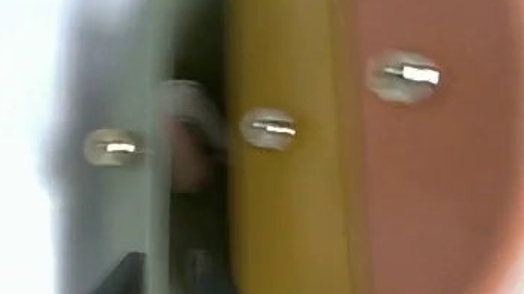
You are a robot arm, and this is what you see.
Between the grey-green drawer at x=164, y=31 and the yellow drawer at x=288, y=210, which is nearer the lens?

It's the yellow drawer.

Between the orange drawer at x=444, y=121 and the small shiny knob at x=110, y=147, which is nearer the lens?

It's the orange drawer.

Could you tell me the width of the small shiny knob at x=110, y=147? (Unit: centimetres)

I'd put it at 2.1 cm.

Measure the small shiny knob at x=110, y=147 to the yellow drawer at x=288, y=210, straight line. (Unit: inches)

It comes to 4.1 in.

